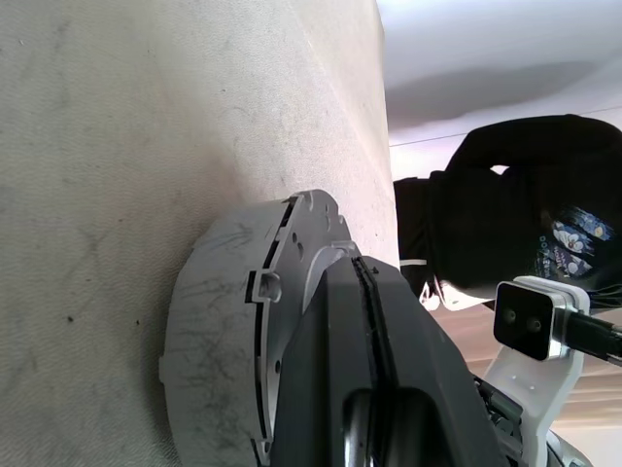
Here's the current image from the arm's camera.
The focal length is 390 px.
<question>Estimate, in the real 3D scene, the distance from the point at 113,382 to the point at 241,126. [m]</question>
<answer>Straight line: 0.096 meters.</answer>
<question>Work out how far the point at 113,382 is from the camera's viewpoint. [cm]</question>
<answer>About 7.4 centimeters.</answer>
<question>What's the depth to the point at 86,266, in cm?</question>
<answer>That's 7.2 centimeters.</answer>
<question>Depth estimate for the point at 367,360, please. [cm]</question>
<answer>It's about 6.2 centimeters away.</answer>
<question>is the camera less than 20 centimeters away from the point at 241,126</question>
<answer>Yep</answer>
